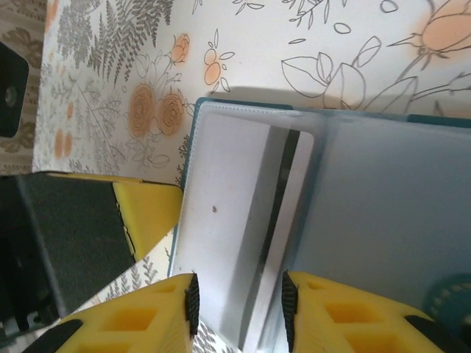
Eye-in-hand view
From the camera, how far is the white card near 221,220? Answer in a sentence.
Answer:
From the viewpoint of this photo, the white card near 221,220 is 11.9 centimetres away.
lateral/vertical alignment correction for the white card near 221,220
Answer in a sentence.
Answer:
The sideways and vertical offset from the gripper's axis to the white card near 221,220 is 0.7 centimetres left and 0.5 centimetres up.
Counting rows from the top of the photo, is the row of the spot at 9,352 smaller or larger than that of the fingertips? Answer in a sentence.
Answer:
The row number is larger for the spot at 9,352.
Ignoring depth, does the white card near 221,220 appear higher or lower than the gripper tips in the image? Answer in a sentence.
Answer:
The white card near 221,220 is higher in the image.
